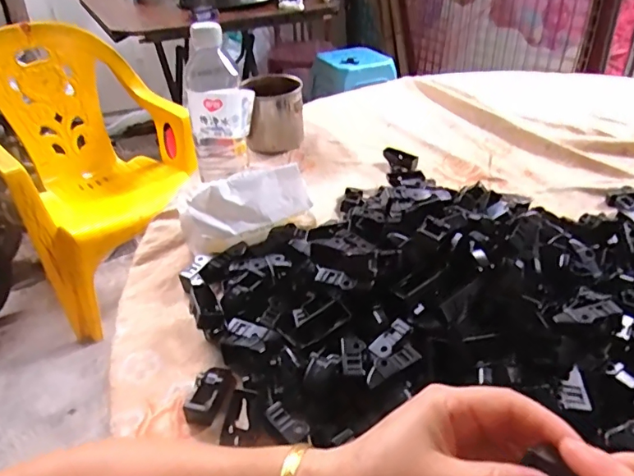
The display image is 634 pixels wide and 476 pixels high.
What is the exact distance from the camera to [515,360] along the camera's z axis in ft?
1.24

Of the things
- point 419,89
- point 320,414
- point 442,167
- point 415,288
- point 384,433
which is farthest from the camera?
point 419,89

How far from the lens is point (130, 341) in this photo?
44.1 cm

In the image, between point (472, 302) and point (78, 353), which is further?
point (78, 353)

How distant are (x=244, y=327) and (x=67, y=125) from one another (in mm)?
1389

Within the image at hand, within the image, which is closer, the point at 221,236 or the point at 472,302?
the point at 472,302

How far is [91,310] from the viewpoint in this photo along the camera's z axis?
1419 millimetres

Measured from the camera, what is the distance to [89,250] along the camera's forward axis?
1318 millimetres

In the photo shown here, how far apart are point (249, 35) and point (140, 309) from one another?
198.0 centimetres

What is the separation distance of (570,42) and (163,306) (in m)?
2.33

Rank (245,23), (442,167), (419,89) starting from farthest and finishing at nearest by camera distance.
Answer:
(245,23) → (419,89) → (442,167)

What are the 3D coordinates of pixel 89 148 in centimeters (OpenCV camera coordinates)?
(-74.1, -29.2, 159.4)

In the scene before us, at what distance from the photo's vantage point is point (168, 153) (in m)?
1.68

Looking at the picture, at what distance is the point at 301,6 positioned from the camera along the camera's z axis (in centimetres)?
191.1

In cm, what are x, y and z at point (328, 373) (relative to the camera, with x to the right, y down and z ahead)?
(0.9, 10.0, 36.2)

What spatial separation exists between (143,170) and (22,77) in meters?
0.40

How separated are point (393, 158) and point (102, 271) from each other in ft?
3.84

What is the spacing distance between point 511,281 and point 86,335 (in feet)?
4.47

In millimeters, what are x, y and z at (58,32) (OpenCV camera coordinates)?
(-727, -579, 1380)

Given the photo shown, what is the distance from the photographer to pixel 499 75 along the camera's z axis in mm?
1075

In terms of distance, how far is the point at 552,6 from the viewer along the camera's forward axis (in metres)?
2.20

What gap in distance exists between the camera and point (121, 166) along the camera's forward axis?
1.57m

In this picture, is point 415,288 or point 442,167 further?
point 442,167
